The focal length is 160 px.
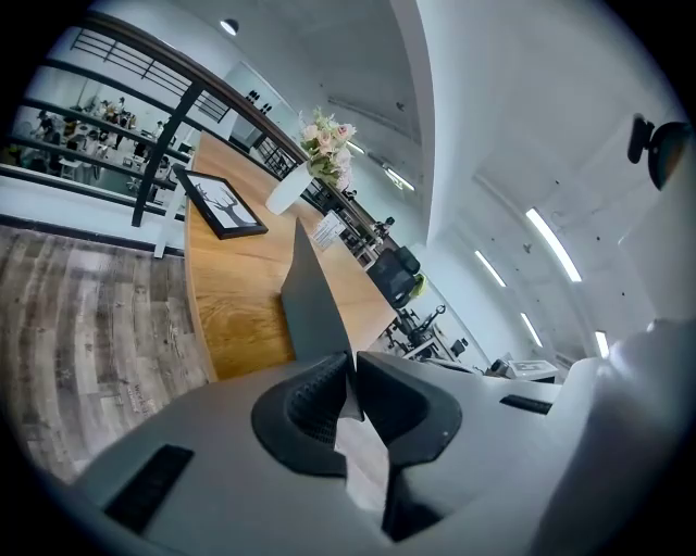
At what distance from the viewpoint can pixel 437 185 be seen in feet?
7.626

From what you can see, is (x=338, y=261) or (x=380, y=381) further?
(x=338, y=261)

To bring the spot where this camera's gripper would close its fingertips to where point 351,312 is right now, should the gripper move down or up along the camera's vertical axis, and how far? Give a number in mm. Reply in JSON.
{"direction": "down", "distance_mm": 59}

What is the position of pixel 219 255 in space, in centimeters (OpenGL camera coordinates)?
(-20.7, 3.2, -22.4)

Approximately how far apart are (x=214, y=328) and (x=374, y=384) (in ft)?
0.599

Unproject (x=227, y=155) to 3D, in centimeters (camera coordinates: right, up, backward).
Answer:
(-48.9, 48.8, -49.1)

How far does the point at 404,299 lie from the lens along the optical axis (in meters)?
2.658

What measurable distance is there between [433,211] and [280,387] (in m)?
3.940

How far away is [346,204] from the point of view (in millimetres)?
1567

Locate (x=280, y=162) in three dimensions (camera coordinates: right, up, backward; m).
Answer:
(-1.994, 3.327, -4.067)

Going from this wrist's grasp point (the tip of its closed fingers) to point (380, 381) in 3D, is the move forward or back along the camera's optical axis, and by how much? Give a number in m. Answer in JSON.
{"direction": "back", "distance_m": 0.030}

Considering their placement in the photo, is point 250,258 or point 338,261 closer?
point 250,258

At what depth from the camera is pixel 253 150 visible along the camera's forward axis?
4.377 meters

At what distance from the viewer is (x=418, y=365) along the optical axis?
0.263ft

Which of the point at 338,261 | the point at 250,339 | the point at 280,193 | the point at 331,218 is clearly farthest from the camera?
the point at 338,261

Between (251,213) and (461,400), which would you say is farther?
(251,213)

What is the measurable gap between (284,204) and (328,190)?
0.952m

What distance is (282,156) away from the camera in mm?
4066

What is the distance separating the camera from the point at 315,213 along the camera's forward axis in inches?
44.02

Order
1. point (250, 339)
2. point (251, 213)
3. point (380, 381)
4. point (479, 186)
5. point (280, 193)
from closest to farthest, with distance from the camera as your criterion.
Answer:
point (380, 381) → point (250, 339) → point (251, 213) → point (280, 193) → point (479, 186)

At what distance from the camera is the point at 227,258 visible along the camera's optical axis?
23.7 centimetres

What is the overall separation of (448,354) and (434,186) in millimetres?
2675

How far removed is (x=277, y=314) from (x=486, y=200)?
4.619 m

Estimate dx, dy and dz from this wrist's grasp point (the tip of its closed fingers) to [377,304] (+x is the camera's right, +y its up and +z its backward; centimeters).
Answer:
(14.1, -9.3, -70.3)

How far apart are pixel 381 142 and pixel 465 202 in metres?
3.161

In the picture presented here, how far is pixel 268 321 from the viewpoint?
0.229m

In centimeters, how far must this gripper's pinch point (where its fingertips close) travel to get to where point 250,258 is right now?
27.5
